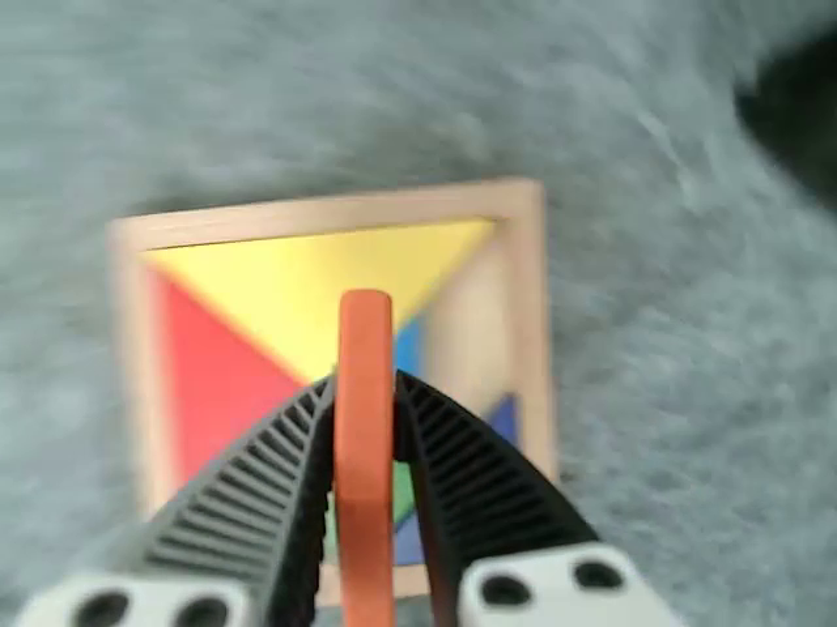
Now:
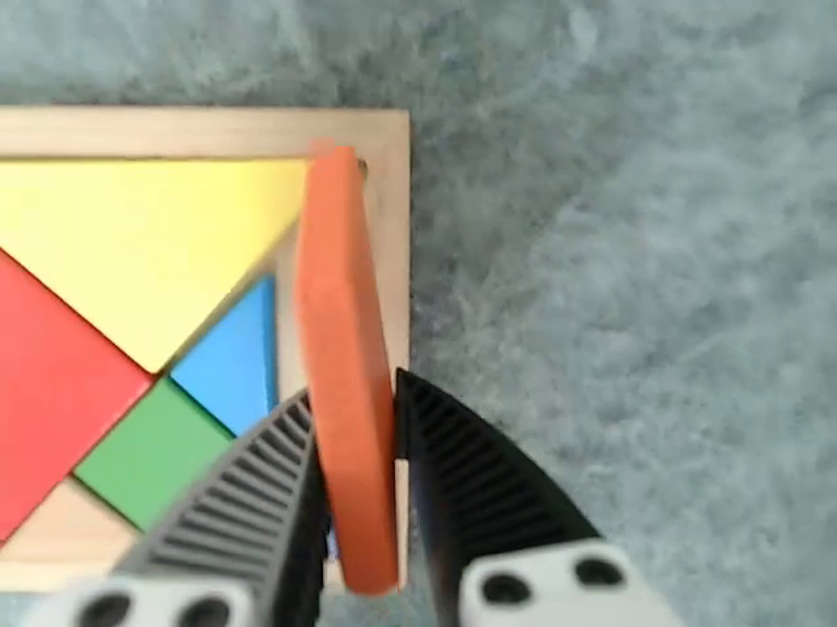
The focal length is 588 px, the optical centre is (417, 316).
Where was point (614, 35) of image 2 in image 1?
[699, 185]
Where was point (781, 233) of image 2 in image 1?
[812, 353]
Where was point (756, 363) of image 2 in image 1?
[783, 456]
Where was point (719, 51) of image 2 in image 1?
[777, 208]
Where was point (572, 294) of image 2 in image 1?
[641, 376]
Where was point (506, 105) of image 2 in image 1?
[610, 222]
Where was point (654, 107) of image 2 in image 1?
[723, 242]
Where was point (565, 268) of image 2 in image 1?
[639, 354]
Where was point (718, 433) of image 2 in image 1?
[746, 511]
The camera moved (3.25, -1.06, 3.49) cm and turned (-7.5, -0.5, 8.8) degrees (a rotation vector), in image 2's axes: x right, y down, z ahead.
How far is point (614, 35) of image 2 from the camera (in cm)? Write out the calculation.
Same point in image 1: (699, 185)
Lens distortion: small
Without the rotation = (699, 185) rotated by (7.5, 0.5, -8.8) degrees = (687, 56)
Disparity in x = 687 - 614 = 73 px
Pixels from centre = 687 - 417 = 270 px
Depth = (focal length × move right - pixels from centre × move ahead) / disparity = (588 × 3.25 - 270 × 3.49) / 73 = (1911 - 942.3) / 73 = 968.7 / 73 = 13.3 cm
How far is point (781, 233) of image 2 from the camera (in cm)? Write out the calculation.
Same point in image 1: (812, 353)
Lens distortion: small
Without the rotation = (812, 353) rotated by (7.5, 0.5, -8.8) degrees = (817, 214)
Disparity in x = 817 - 781 = 36 px
Pixels from centre = 817 - 417 = 400 px
Depth = (focal length × move right - pixels from centre × move ahead) / disparity = (588 × 3.25 - 400 × 3.49) / 36 = (1911 - 1396) / 36 = 515 / 36 = 14.3 cm
